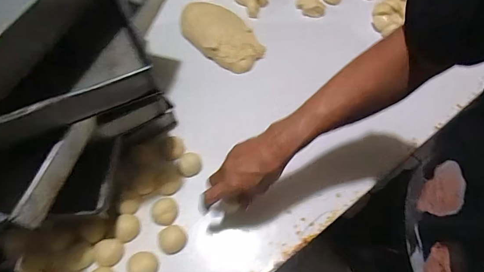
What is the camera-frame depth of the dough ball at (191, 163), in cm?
62.3
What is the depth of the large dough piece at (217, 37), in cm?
76.9
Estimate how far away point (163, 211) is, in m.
0.559
